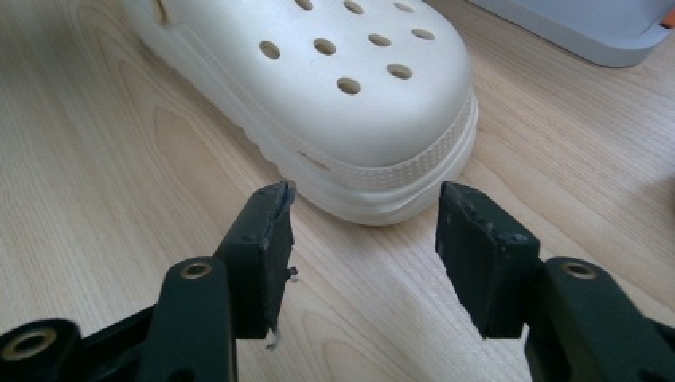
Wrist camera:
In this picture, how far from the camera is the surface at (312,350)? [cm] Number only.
14.4
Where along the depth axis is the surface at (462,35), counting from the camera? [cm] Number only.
21.6
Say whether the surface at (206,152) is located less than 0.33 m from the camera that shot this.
yes
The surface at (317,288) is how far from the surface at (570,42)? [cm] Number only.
19.8
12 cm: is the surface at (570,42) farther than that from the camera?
yes
